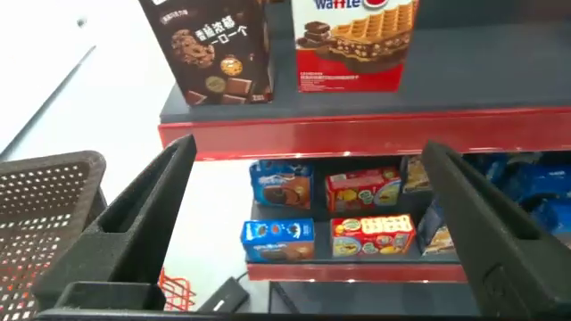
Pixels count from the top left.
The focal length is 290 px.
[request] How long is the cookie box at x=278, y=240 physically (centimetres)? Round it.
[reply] about 13 centimetres
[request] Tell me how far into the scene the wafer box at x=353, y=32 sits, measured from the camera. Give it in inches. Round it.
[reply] about 9 inches
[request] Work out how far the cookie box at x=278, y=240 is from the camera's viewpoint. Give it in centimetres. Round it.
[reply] about 51 centimetres
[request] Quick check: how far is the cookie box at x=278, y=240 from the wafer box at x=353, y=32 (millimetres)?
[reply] about 378 millimetres
